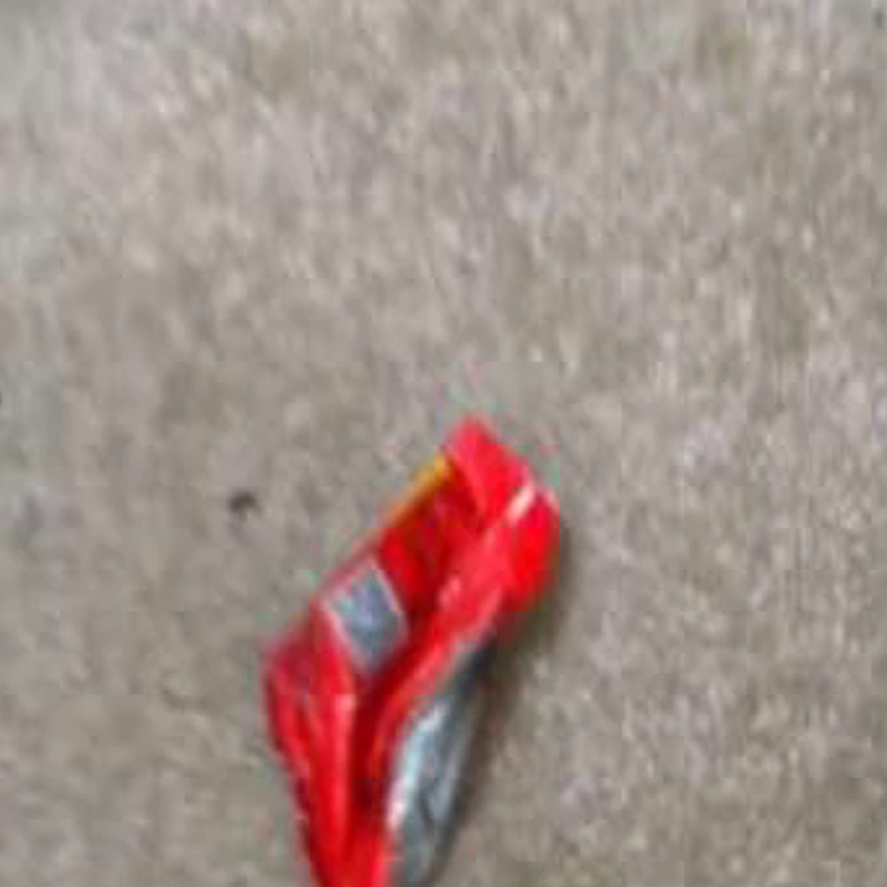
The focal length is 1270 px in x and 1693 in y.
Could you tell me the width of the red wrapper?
~3.9 centimeters

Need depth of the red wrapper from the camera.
~23.3 centimeters

